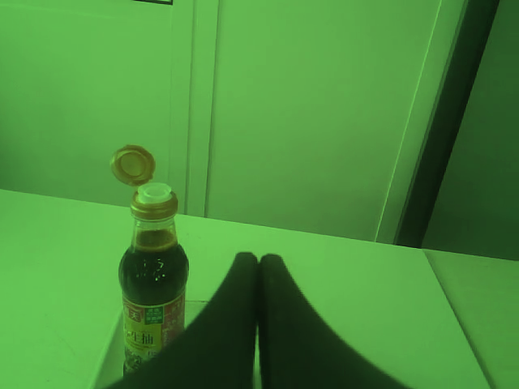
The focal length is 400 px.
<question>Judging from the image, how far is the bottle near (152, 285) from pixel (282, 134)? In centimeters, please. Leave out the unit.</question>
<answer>82.7</answer>
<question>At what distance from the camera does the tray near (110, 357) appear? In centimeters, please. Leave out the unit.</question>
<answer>47.0</answer>
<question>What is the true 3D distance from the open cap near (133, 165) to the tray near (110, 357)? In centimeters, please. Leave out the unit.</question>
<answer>24.9</answer>
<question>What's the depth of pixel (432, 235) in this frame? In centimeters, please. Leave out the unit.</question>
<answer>115.4</answer>
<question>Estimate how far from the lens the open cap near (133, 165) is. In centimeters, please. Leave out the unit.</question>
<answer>37.1</answer>
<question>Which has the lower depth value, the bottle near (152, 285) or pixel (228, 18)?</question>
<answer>bottle near (152, 285)</answer>
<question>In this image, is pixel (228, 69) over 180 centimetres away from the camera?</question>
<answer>no</answer>
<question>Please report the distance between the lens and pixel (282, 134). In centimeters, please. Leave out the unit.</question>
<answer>114.5</answer>
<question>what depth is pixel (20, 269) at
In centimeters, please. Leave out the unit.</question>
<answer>60.0</answer>
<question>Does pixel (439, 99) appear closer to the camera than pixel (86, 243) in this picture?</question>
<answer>no</answer>
